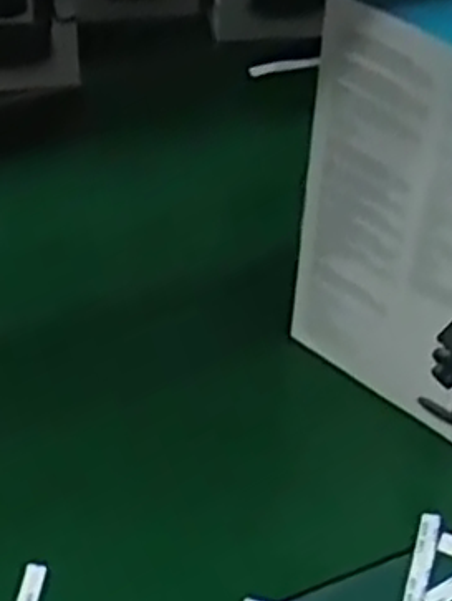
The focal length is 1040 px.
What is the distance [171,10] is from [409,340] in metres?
0.466

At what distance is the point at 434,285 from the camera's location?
55.6 cm

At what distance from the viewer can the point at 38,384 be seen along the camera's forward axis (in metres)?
0.745

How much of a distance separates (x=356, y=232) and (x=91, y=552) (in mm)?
304

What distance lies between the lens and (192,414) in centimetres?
70.0

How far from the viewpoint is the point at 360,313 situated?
2.006 ft

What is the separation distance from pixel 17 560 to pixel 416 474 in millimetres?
295

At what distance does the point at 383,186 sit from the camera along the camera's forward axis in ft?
1.801

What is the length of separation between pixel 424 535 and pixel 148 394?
0.242 meters

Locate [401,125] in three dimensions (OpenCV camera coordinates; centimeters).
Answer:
(8.5, -8.4, 52.2)

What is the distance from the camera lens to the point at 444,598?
51.9 cm

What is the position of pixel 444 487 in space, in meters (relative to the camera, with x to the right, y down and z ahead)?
(0.135, 0.115, 0.629)

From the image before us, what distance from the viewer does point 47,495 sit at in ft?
2.401

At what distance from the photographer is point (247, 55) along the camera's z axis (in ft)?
3.017

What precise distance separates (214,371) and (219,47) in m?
0.350

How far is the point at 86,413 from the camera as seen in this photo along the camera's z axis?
0.735 metres

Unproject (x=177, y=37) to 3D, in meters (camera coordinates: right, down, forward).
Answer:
(-0.041, -0.226, 0.952)
